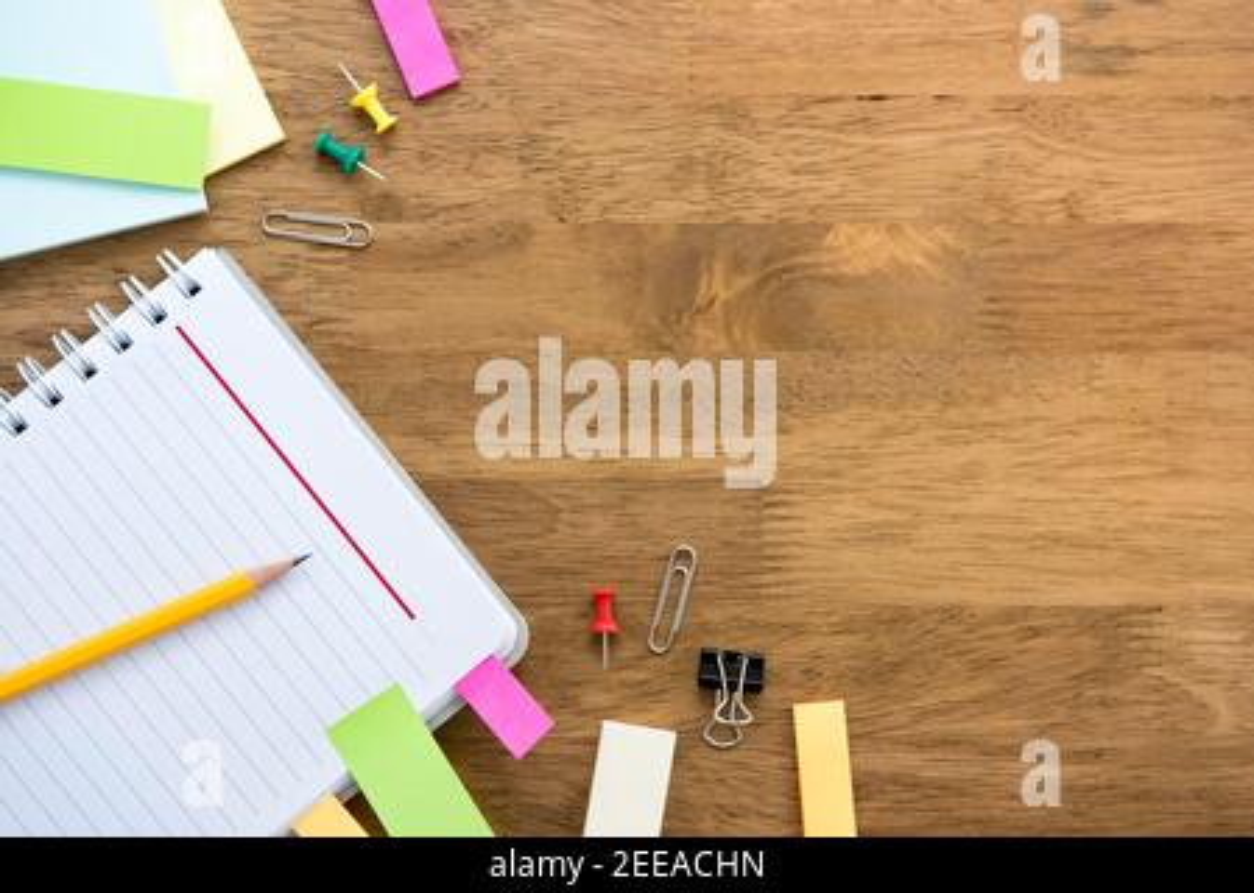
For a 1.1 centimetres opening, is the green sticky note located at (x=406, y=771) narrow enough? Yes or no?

no

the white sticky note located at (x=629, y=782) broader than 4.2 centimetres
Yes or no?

no

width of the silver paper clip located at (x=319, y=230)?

It measures about 0.8 centimetres.

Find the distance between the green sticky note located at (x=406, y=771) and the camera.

It's roughly 62.3 centimetres from the lens.

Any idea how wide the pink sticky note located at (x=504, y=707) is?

Just about 1.4 centimetres.

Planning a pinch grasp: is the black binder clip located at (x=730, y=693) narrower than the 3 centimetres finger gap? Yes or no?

yes

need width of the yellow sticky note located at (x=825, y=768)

That'd be about 1.4 centimetres.

